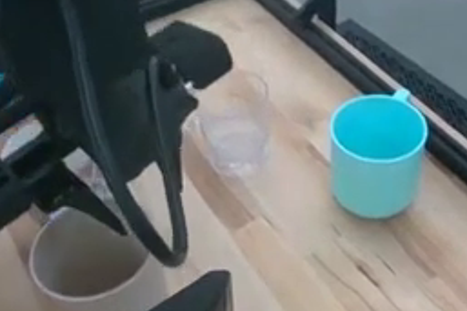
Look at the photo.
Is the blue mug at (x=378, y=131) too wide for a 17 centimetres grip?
No
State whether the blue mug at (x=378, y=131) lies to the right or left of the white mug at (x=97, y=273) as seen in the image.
right
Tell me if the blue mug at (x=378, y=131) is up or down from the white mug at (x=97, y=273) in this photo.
up
